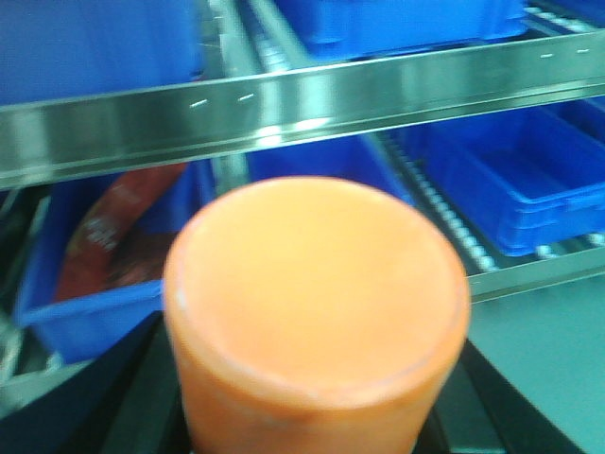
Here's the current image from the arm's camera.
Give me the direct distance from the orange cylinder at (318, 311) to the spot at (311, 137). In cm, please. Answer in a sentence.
That's roughly 55.3 centimeters.
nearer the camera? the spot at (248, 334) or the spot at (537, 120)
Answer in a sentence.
The spot at (248, 334) is nearer.
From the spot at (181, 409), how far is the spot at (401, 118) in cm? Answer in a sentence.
My estimate is 60.2 centimeters.
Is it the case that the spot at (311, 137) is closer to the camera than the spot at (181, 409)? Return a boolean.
False
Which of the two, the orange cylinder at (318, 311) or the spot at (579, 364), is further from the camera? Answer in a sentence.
It's the spot at (579, 364).
